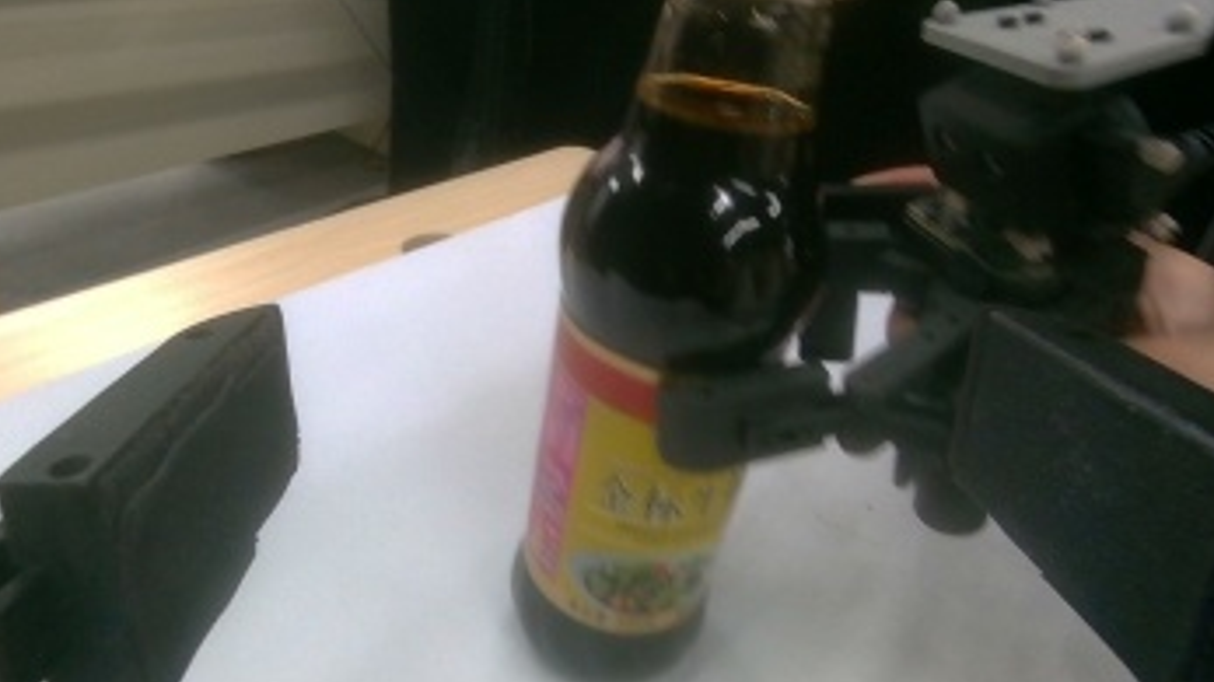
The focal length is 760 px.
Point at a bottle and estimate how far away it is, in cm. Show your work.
Pixel: (690, 239)
Endpoints: (562, 251), (818, 289)
Size in pixels = sqrt((818 - 562)^2 + (289 - 251)^2) = 259 px
Physical size ≈ 5.9 cm
Distance from the camera = focal length * physical size / size in pixels = 760 * 5.9 / 259 = 17.3 cm
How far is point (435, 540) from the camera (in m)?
0.291
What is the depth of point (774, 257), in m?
0.164
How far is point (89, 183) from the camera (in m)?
1.395
